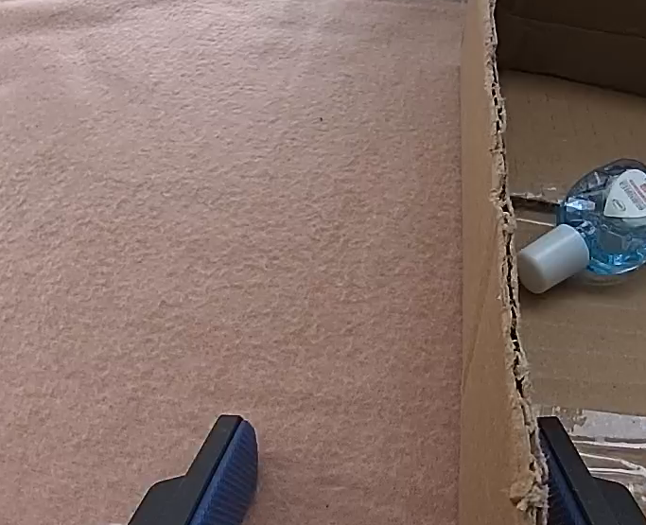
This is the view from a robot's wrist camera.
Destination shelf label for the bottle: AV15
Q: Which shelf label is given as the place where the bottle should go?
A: AV15
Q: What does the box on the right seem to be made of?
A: Corrugated cardboard
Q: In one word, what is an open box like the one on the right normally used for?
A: Storage
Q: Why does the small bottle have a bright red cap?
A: Its cap is white, not red
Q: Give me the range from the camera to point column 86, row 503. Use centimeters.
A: 11.7 cm
